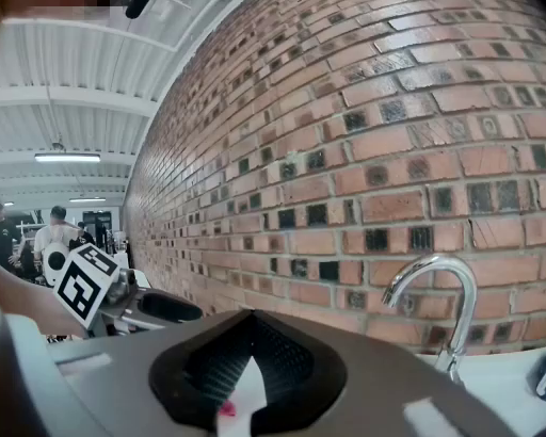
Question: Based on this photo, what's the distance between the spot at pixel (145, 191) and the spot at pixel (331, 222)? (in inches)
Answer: 76.2 in

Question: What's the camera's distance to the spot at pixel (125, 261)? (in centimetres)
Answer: 261.4 cm

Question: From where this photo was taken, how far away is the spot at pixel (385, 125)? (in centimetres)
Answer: 26.0 cm

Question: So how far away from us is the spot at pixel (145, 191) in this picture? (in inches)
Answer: 58.0 in

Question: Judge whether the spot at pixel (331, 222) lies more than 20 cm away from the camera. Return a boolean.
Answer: True

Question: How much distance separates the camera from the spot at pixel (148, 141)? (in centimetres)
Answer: 149.4 cm

